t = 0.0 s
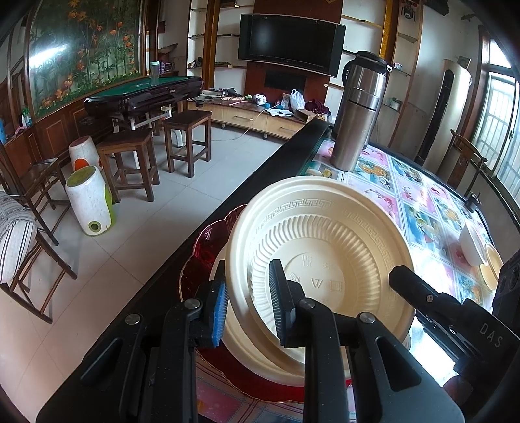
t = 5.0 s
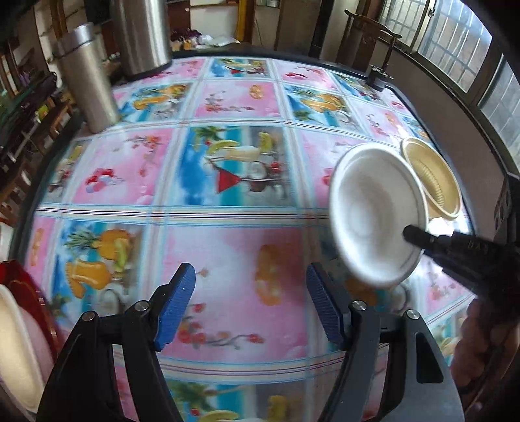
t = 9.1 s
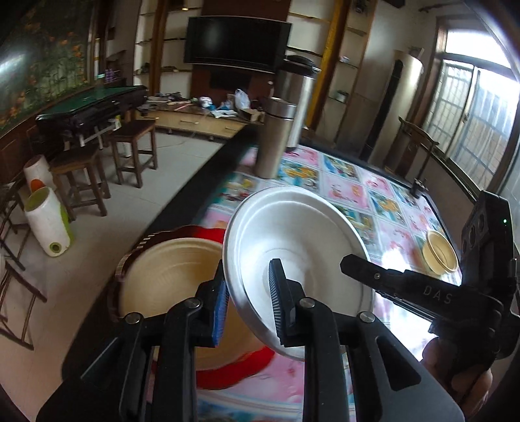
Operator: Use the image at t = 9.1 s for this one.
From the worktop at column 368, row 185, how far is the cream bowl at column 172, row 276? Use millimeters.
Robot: I get 612 mm.
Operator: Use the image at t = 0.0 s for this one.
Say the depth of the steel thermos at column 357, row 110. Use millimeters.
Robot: Roughly 319 mm from the viewpoint.
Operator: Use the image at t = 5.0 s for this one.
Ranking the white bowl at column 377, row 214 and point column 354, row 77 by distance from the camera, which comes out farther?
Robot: That would be point column 354, row 77.
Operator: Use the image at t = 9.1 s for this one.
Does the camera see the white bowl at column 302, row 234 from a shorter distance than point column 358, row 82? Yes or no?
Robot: yes
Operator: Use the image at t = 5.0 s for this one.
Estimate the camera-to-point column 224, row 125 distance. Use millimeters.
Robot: Around 251 mm.
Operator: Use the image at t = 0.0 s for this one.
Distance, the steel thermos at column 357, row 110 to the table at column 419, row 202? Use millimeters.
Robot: It comes to 280 mm.
